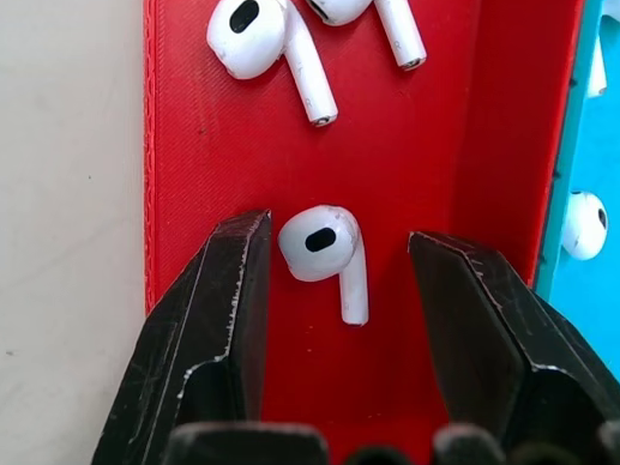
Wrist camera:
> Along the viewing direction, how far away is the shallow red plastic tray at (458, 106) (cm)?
10.9cm
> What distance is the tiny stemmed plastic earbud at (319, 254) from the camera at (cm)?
10.2cm
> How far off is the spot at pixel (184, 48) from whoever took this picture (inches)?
3.7in
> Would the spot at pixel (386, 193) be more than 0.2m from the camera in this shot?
no
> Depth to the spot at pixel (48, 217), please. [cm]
9.7cm
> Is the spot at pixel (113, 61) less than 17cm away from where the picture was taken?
yes
